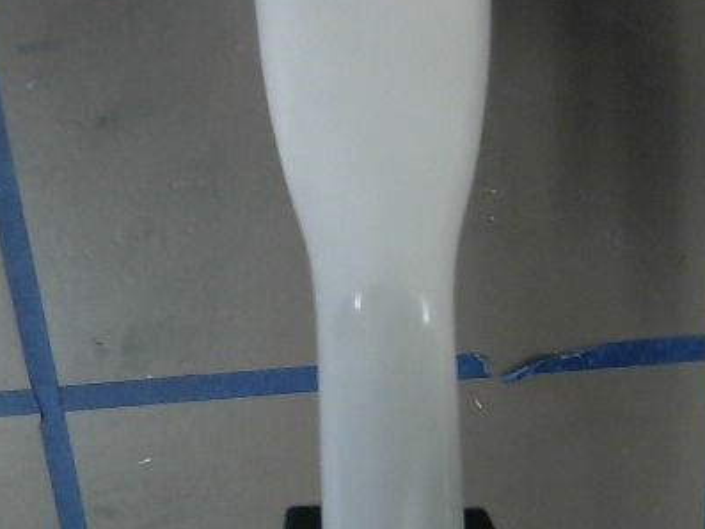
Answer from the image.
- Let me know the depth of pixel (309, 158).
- 14.0 centimeters
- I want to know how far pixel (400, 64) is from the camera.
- 13.4 centimeters
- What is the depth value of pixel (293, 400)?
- 29.2 centimeters
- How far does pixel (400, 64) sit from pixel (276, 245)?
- 14.7 centimeters
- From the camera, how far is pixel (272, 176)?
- 26.7 centimeters
